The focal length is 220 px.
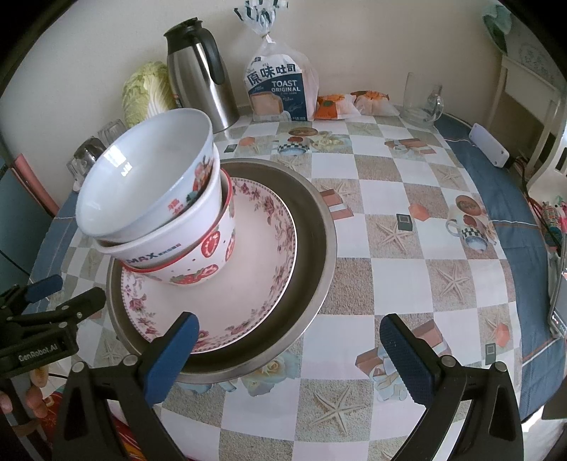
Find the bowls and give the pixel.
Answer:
(152, 199)

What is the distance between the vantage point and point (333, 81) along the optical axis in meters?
0.40

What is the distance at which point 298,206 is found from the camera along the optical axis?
0.662 ft

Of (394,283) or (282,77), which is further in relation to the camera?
(282,77)

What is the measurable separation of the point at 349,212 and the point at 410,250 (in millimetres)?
86

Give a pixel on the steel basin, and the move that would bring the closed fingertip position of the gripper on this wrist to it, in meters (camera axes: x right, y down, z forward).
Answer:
[319,227], offset (0.025, -0.055, 0.048)

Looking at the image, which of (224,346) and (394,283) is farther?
(394,283)

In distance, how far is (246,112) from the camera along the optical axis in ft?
1.46

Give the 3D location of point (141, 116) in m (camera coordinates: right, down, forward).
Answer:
(-0.325, -0.299, 0.336)

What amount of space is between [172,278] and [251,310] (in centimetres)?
6.6

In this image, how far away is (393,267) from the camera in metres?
0.21

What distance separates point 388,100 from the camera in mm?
357

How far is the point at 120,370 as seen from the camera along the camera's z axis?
0.171 ft

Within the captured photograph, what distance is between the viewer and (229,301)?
0.18 meters

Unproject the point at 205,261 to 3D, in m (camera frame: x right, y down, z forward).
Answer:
(-0.060, 0.009, 0.153)

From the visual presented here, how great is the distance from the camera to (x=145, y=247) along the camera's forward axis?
0.10 meters

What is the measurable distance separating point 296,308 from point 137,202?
0.439 feet

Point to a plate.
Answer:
(248,270)

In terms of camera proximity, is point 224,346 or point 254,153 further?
point 254,153

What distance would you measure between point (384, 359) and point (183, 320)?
0.17 m
